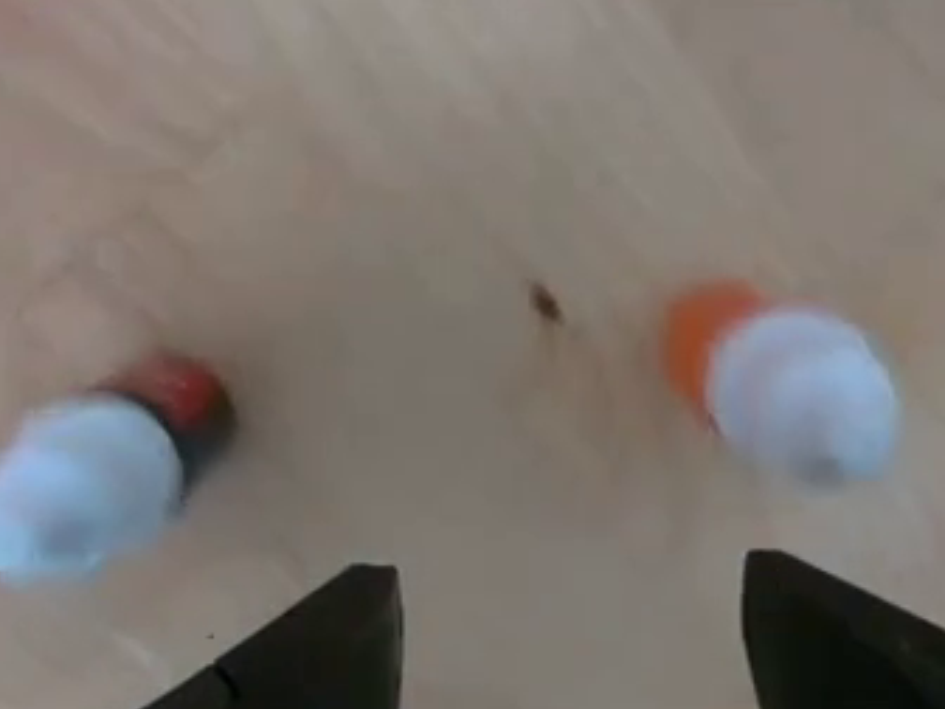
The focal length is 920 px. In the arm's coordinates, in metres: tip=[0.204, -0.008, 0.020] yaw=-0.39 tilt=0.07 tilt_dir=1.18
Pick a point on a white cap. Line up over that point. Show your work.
White cap: at (80, 490)
Going straight down, the gripper lands at: (554, 488)
Gap right in the image ~ -0.058 m
Gap up in the image ~ 0.012 m
Image right, in the arm's axes = (cos(yaw), sin(yaw)) = (cos(-0.39), sin(-0.39)) = (0.925, -0.380)
Image up, in the arm's axes = (-sin(yaw), cos(yaw)) = (0.380, 0.925)
Move = gap right * image right + gap up * image up = -0.058 * (0.925, -0.380) + 0.012 * (0.380, 0.925) = (-0.049, 0.033) m
Target = tip + move = (0.204, -0.008) + (-0.049, 0.033) = (0.155, 0.025) m
Length of the move = sqrt((-0.049)**2 + 0.033**2) = 0.059 m
Already lined up (within 0.02 m)? 0.059 >= 0.02, so no
